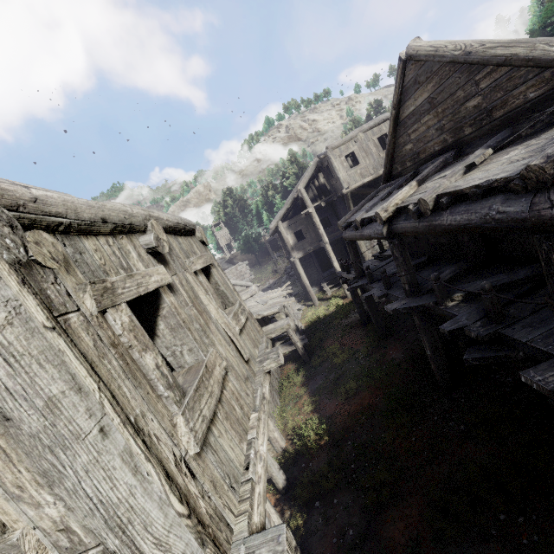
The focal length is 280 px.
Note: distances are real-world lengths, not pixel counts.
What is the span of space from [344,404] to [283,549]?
406 inches

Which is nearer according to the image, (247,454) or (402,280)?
(247,454)

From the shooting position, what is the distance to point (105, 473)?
1.42m

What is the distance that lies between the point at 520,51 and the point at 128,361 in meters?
7.82

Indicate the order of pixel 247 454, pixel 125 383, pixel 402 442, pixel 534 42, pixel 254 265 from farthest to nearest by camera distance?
pixel 254 265, pixel 402 442, pixel 534 42, pixel 247 454, pixel 125 383

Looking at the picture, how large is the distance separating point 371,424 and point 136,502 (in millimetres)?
9414

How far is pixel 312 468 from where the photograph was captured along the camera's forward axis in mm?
9523

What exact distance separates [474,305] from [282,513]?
8552 mm

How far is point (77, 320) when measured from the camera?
174 cm

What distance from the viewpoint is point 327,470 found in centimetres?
881

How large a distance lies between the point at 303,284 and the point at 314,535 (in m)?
19.4

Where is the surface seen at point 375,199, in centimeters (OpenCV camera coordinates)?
(388, -306, 1095)

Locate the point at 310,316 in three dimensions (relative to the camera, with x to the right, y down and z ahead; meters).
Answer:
(2.68, 3.16, 22.25)

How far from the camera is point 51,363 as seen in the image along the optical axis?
141cm

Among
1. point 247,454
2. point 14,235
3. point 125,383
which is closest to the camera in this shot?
point 14,235

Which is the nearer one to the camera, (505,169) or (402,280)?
(505,169)

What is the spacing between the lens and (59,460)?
136cm

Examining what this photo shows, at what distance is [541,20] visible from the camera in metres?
21.8

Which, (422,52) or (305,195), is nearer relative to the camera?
(422,52)

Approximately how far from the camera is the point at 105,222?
254cm

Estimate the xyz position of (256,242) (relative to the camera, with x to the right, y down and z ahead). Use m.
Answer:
(-4.02, -6.75, 54.72)

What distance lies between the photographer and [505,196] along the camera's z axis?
13.8 ft

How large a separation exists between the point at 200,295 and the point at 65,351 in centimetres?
252
